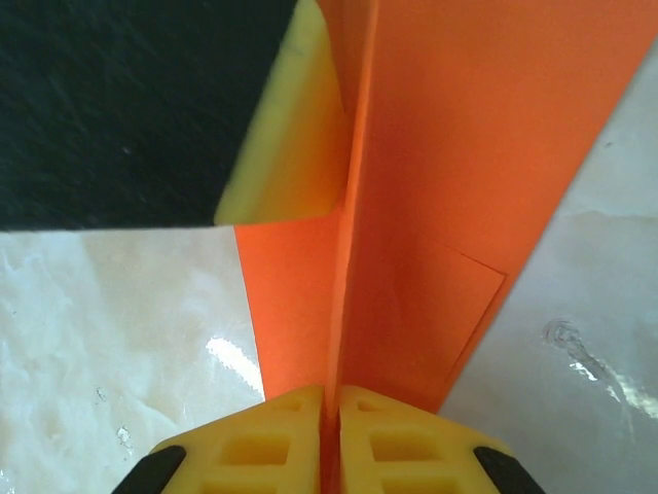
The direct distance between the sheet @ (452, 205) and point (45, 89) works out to 0.079 m.
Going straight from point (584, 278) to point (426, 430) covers 0.047 m.
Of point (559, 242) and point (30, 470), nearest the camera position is point (559, 242).
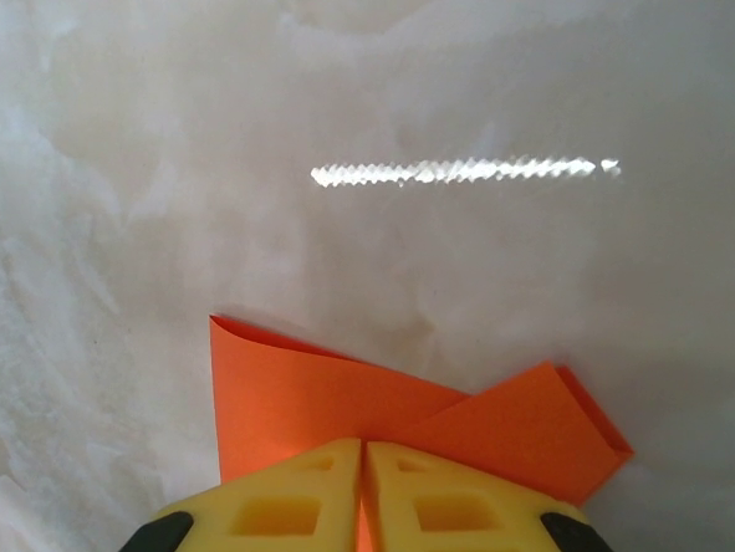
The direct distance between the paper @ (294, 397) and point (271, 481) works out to 0.020 m.
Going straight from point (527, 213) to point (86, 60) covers 0.093 m.
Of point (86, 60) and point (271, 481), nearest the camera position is point (271, 481).
